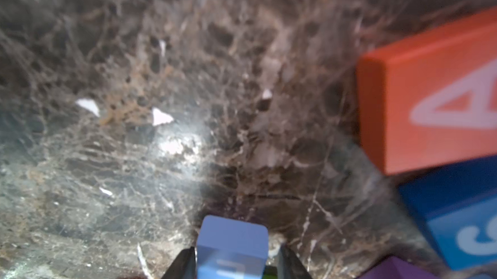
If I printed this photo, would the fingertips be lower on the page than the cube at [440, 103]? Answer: yes
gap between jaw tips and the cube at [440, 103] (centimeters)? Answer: around 9.3 centimeters
